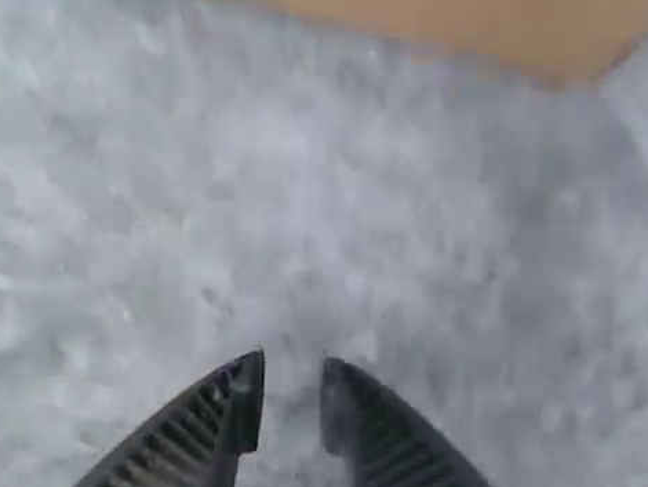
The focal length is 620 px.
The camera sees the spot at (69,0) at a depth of 0.173 m.
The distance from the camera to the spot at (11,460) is 0.140 m.
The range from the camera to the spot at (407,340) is 0.158 m.
